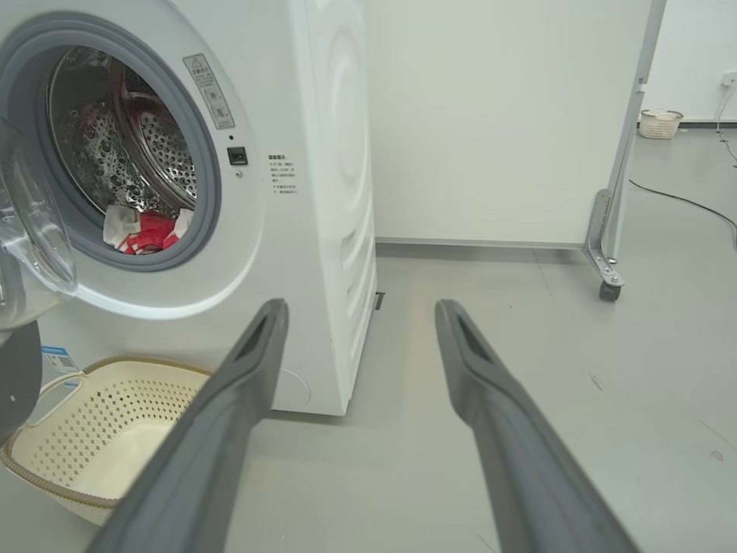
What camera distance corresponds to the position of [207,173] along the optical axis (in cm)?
42.5

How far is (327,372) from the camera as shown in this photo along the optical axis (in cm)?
55.3

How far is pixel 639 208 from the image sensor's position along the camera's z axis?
52.53 inches

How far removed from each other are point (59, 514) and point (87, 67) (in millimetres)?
644

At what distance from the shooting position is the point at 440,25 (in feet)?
2.52

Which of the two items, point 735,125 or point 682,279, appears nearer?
point 682,279

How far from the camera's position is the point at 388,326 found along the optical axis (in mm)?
834

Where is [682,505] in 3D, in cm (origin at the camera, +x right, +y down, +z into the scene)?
(41.7, 30.5, 50.6)

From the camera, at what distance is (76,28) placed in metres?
0.35

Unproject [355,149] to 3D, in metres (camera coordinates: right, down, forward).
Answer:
(-0.021, -0.206, 0.615)

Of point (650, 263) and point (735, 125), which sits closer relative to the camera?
point (650, 263)

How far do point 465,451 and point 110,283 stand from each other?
1.933 ft

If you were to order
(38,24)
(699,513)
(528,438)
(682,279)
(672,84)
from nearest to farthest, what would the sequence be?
(528,438) < (38,24) < (699,513) < (682,279) < (672,84)

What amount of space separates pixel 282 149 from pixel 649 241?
117.7 cm

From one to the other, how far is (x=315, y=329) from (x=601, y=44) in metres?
0.78

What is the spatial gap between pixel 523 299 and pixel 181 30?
0.84 m

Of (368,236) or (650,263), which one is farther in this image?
(650,263)

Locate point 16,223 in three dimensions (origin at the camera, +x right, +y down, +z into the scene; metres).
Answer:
(-0.331, -0.050, 0.329)

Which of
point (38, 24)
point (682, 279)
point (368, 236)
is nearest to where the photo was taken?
point (38, 24)

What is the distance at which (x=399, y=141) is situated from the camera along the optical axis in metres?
0.91

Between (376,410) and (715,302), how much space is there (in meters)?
0.83

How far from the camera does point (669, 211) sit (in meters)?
1.30

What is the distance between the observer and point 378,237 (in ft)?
3.52
